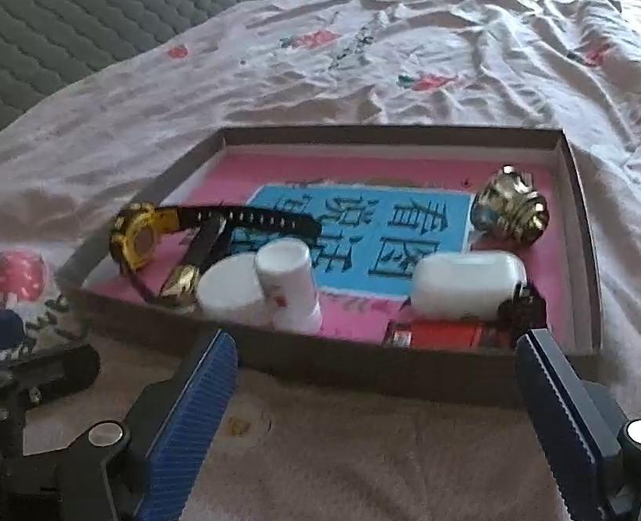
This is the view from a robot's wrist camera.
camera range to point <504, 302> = 0.209 metres
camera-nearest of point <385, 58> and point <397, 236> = point <397, 236>
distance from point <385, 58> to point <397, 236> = 0.379 metres
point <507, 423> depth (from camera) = 0.191 metres
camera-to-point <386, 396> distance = 0.217 metres
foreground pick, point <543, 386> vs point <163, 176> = point <543, 386>
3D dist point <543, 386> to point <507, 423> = 0.112 metres
